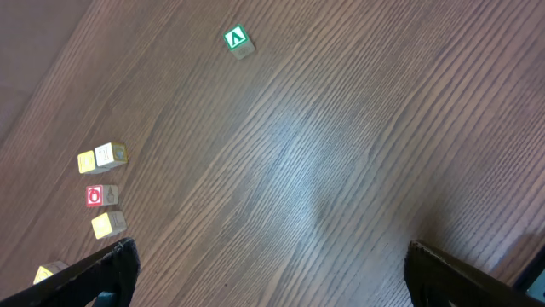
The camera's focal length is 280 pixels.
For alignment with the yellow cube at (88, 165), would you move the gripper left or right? I'd say left.
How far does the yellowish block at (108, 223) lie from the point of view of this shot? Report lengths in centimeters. 39.7cm.
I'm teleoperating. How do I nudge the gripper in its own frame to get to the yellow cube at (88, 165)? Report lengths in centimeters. In gripper coordinates, the offset from the fingertips to the yellow cube at (88, 165) is 28.0cm to the left, 12.2cm down and 29.8cm forward.
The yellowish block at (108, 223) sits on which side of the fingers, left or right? For the yellowish block at (108, 223), it's left.
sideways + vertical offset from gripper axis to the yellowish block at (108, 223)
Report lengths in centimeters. Move the gripper 23.6cm to the left and 18.7cm down.
